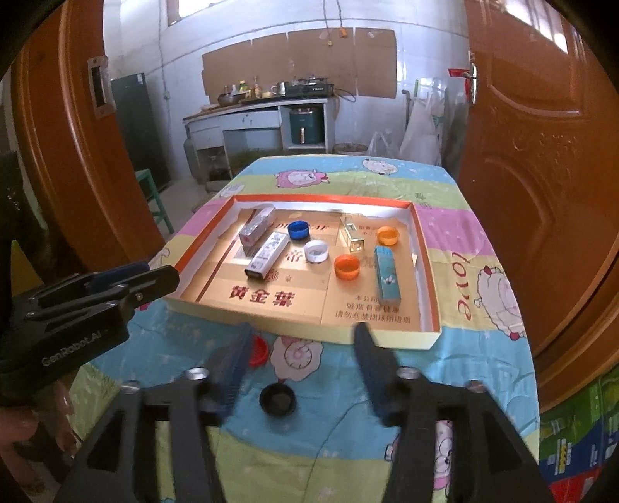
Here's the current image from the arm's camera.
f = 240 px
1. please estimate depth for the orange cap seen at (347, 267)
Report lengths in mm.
Its depth is about 277 mm.
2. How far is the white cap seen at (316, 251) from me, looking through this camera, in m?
Depth: 0.301 m.
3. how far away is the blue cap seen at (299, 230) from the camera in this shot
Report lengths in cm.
Around 34.1 cm.
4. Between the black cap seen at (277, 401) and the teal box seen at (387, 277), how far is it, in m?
Roughly 0.169 m.
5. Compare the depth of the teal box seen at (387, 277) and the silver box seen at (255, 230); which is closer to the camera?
The teal box sits closer.
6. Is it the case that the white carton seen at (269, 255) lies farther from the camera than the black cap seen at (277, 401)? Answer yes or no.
Yes
